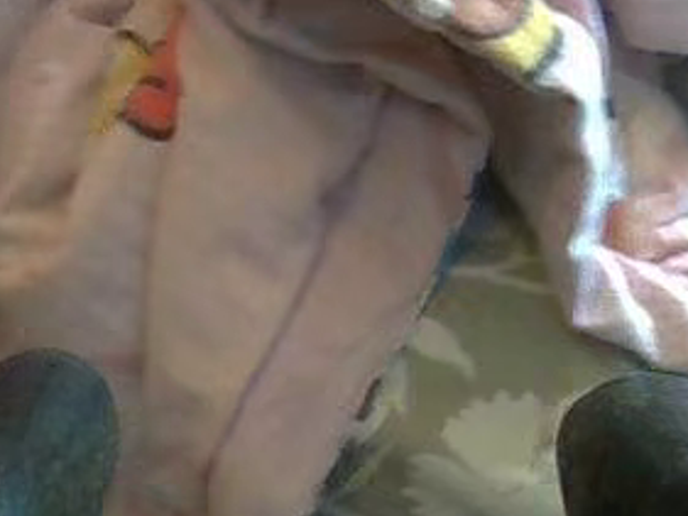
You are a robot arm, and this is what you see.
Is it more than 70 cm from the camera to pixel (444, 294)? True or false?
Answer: false
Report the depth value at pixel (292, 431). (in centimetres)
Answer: about 36 cm
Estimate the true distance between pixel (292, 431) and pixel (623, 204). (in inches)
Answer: about 6 in
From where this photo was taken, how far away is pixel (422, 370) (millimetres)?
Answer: about 375 mm
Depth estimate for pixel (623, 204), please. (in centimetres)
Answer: about 39 cm
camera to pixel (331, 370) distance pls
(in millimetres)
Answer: about 367 mm
